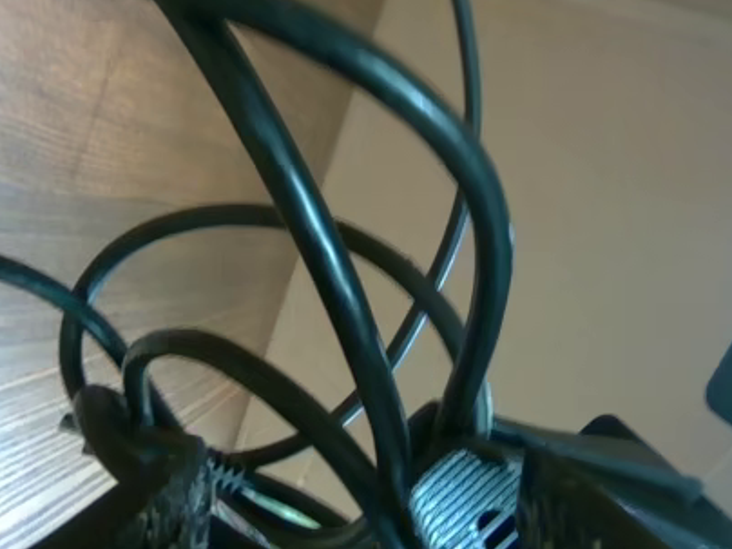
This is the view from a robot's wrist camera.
Query: Which one is closer to the lens, the surface at x=153, y=303 or the surface at x=696, y=316, in this image?
Result: the surface at x=153, y=303
Query: Which sits further from the lens, the surface at x=231, y=258 or the surface at x=725, y=488?
Result: the surface at x=725, y=488
Query: The surface at x=611, y=316 vs the surface at x=615, y=513: is the first one nearer the camera?
Result: no
Query: how far the surface at x=696, y=316 from the surface at x=611, y=316
Answer in centimeters. Round it.
Result: 10 cm
